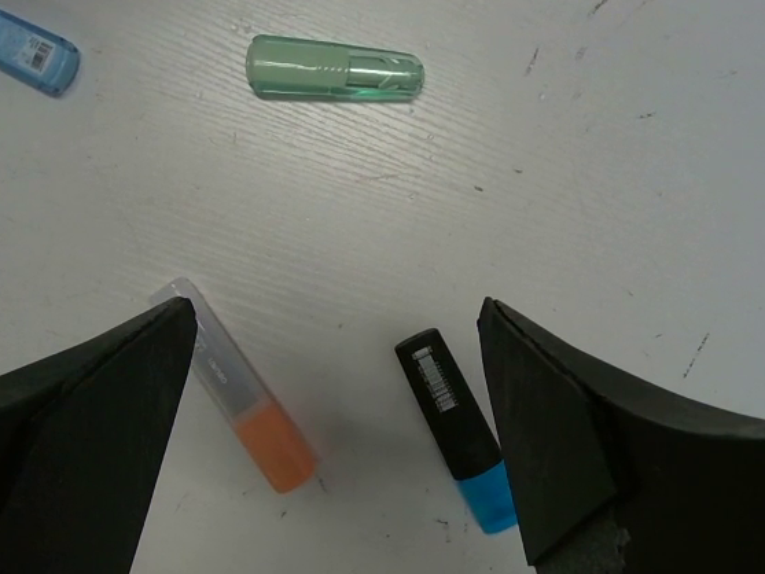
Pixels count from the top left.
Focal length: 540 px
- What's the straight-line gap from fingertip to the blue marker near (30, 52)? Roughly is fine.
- 0.21m
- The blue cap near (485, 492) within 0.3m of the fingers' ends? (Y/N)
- Y
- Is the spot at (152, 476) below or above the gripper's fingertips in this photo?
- below
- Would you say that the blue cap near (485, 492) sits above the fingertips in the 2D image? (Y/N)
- N
